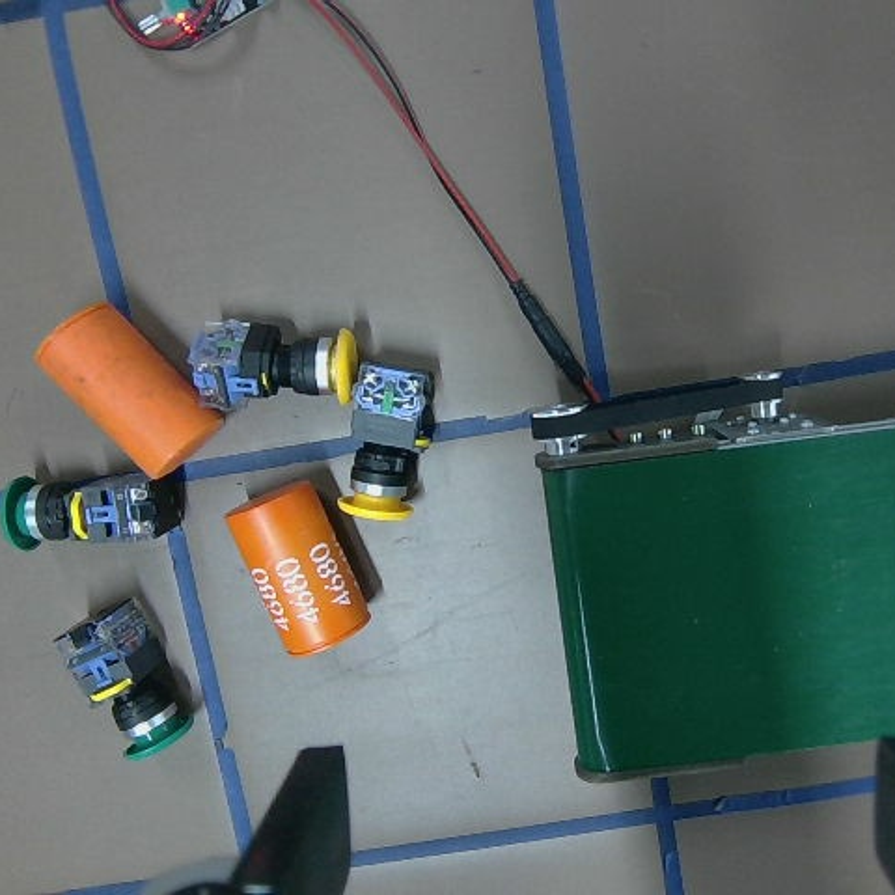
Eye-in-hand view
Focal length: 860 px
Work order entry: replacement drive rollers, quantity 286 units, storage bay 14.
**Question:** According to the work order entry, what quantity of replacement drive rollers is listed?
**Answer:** 286 units

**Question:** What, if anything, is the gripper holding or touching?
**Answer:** The gripper does not appear to be holding or touching anything.

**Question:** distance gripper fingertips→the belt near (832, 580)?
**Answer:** The fingertips are 26.9 centimetres from the belt near (832, 580).

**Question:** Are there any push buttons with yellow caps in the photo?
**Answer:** Yes, there are.

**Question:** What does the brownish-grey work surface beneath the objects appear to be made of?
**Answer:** Cardboard or a similar paperboard

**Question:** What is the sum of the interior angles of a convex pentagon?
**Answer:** The interior angles of a convex pentagon sum to 540 degrees.

